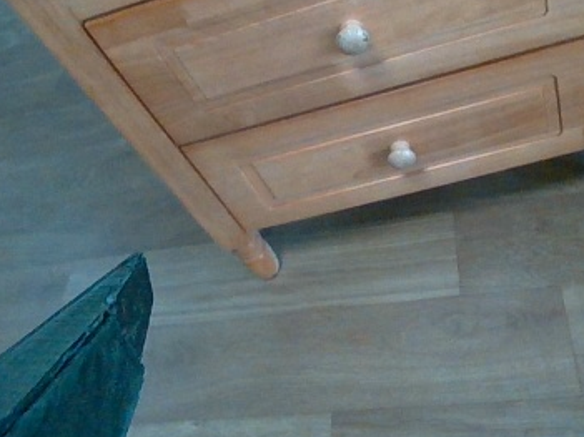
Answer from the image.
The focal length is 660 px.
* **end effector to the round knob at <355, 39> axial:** 381mm.
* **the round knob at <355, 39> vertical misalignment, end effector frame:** 124mm down.
